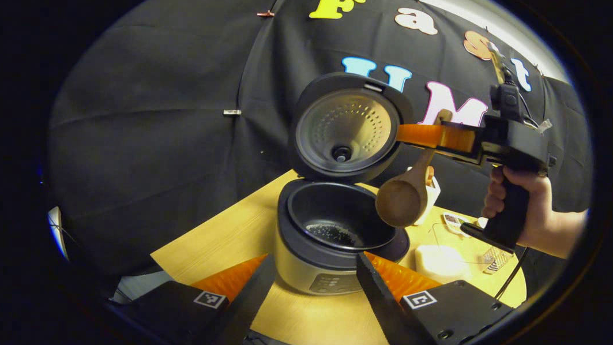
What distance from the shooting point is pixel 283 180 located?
70.5cm

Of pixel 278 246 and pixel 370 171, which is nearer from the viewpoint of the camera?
pixel 278 246

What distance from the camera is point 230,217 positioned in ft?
1.472

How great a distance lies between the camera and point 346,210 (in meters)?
0.412

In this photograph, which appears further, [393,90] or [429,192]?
[429,192]

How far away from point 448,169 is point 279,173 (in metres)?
0.869

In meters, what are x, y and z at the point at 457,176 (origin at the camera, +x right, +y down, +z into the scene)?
(0.752, 0.025, 0.693)

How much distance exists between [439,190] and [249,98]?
0.967 metres

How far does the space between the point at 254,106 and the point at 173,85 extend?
45.3cm

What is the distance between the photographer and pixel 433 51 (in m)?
0.541

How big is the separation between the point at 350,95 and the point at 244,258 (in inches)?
15.90

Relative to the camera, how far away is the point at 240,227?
0.422 metres

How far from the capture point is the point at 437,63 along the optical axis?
56.1cm

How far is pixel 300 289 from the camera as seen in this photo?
24.2cm

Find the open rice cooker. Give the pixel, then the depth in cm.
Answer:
(333, 232), 39.4 cm

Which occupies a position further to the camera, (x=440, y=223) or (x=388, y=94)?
(x=440, y=223)

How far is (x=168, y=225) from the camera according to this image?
66.1 cm

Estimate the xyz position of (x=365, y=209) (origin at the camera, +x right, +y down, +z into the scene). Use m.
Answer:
(0.129, 0.092, 0.386)
